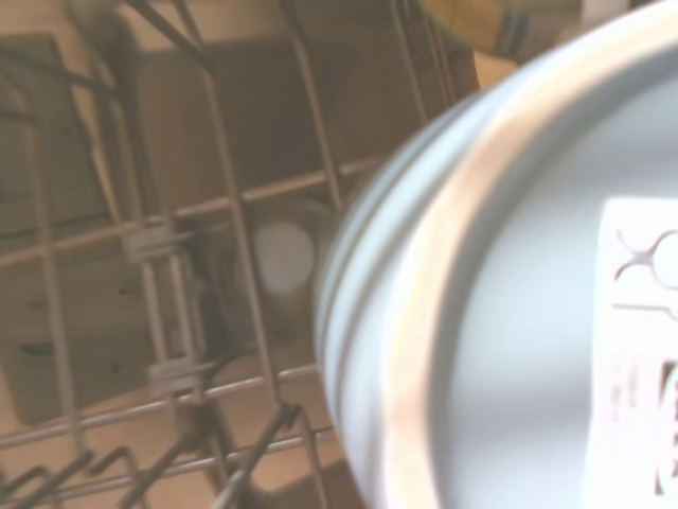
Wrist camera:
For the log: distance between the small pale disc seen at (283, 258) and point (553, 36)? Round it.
Approximately 0.10 meters.
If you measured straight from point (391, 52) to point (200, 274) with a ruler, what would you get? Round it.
Approximately 0.09 meters.
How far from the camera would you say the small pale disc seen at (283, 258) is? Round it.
Approximately 0.21 meters.
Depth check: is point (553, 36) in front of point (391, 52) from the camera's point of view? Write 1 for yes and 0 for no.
1
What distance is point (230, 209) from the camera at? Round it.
Approximately 0.21 meters.
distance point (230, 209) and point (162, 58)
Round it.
Approximately 0.06 meters.
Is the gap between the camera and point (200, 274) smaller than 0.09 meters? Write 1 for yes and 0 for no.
0
